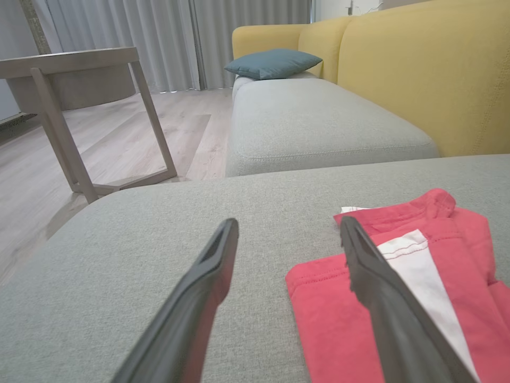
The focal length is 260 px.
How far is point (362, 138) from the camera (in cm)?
66.1
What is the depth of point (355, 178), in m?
0.418
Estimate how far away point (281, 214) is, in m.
0.335
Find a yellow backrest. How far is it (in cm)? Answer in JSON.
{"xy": [480, 67], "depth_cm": 57.9}
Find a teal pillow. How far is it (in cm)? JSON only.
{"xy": [272, 64], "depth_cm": 156.4}
